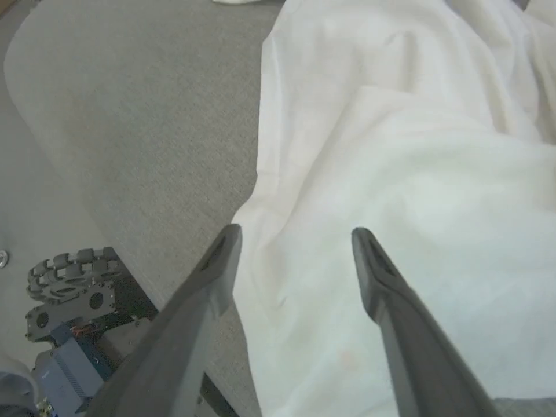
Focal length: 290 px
The depth of the spot at (476, 316) is five inches.
The distance from the camera to the spot at (492, 274) is five inches.
The 3D distance between the spot at (475, 163) and the spot at (94, 113) comes to ten inches.
The estimated distance from the spot at (471, 333) to the spot at (321, 119) is five inches.
The camera sees the spot at (475, 163) at a depth of five inches.
In this photo, of the spot at (471, 333) and the spot at (94, 113), the more distant one is the spot at (94, 113).
Of the spot at (463, 234) and the spot at (321, 119), the camera is closer to the spot at (463, 234).
